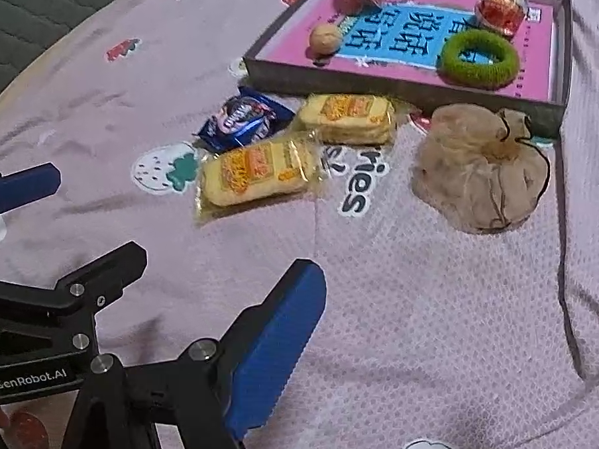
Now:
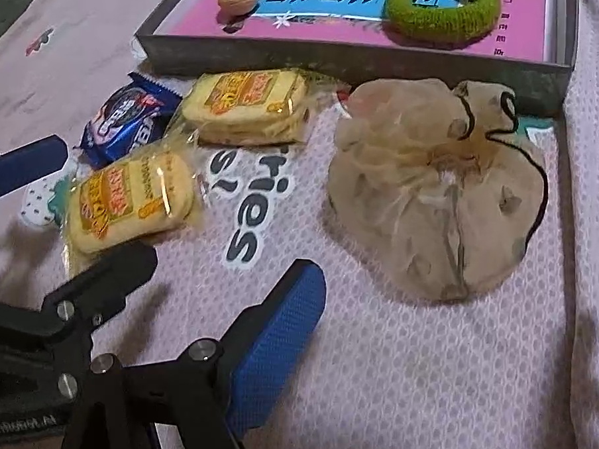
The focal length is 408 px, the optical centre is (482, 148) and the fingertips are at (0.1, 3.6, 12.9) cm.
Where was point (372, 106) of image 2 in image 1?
[449, 119]
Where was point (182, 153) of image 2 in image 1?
[304, 144]
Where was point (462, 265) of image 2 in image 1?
[503, 207]
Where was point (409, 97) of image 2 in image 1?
[470, 114]
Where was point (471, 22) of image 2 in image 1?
[500, 74]
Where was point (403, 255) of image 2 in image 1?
[468, 202]
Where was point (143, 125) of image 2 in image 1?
[264, 123]
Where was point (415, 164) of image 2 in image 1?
[475, 152]
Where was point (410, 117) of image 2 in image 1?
[472, 126]
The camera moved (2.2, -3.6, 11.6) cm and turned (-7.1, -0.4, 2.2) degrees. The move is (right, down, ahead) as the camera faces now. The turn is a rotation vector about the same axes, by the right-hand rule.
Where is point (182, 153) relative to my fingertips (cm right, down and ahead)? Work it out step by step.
Same point in image 1: (304, 144)
Lens distortion: too large to triangulate
Depth by eye ~ 15.7 cm
Right of the camera ~ -14.4 cm
Down from the camera ~ 0.2 cm
From the fingertips = (right, down, depth) - fingertips = (-14.4, 0.2, 15.7) - (0.1, 3.6, 12.9) = (-14.5, -3.4, 2.8) cm
Between the fingers? no
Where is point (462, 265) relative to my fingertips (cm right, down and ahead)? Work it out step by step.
Same point in image 1: (503, 207)
Lens distortion: small
Corrected for the turn = (503, 207) rotated by (7.1, 0.4, -2.2) degrees = (507, 155)
Parallax in y = 155 - 265 = -110 px
Pixels from centre = 155 - 148 = 7 px
Depth = (focal length * move down - pixels from centre * move ahead) / parallax = (408 * (-3.6) - 7 * 11.6) / (-110) = (-1468.8 - 81.2) / (-110) = -1550 / (-110) = 14.1 cm
Right of the camera ~ -0.7 cm
Down from the camera ~ 4.2 cm
From the fingertips = (right, down, depth) - fingertips = (-0.7, 4.2, 14.1) - (0.1, 3.6, 12.9) = (-0.8, 0.6, 1.2) cm
Between the fingers? maybe
